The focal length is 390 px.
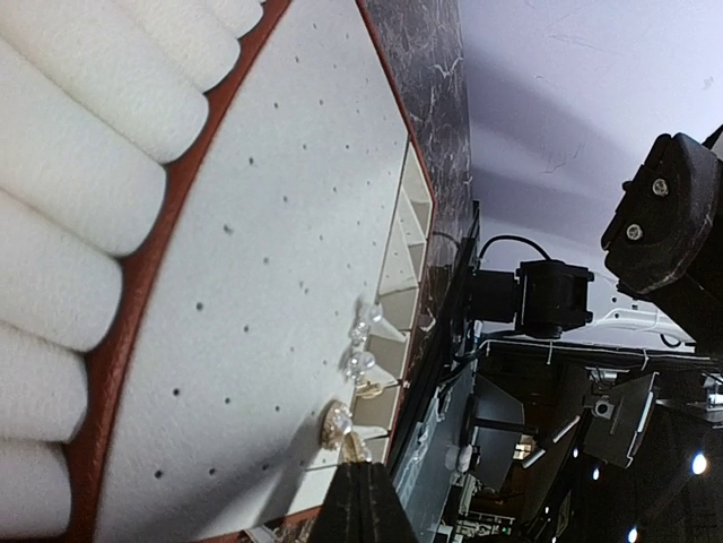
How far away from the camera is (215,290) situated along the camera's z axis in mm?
64

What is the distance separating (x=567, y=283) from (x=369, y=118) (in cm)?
35.4

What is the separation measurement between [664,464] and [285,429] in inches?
201.31

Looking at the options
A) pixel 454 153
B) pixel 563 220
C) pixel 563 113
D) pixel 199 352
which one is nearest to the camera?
pixel 199 352

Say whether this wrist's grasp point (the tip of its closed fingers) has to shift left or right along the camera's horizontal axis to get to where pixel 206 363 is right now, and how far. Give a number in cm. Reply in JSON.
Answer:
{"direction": "left", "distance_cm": 2.8}

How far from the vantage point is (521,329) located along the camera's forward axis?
0.408 m

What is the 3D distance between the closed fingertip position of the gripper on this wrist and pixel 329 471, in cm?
2.2

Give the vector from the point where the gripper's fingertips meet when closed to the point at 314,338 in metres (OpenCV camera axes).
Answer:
(-0.012, -0.037, 0.006)

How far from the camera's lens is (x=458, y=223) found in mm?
431

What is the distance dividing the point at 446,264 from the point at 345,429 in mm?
294

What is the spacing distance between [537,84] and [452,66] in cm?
20.8

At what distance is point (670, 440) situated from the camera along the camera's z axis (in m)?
3.147

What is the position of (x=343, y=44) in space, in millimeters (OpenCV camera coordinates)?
(-2, -66, 99)

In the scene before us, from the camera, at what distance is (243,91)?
0.213 ft

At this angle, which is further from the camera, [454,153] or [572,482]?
[572,482]

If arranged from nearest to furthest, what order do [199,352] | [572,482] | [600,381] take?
[199,352], [600,381], [572,482]

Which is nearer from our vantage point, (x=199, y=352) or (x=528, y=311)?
(x=199, y=352)

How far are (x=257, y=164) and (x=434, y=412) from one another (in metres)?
0.372

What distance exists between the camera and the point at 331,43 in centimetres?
9.3

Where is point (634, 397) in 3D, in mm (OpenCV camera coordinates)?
(581, 255, 624)

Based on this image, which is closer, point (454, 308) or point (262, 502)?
point (262, 502)

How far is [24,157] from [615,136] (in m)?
0.651

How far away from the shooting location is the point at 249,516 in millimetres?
74

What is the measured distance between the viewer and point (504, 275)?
43.3 cm

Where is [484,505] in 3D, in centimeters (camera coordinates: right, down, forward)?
(205.0, 358.5, 504.3)

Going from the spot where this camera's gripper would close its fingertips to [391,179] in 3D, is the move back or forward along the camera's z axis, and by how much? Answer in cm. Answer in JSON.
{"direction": "forward", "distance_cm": 4.9}

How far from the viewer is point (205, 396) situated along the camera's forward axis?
6.3cm
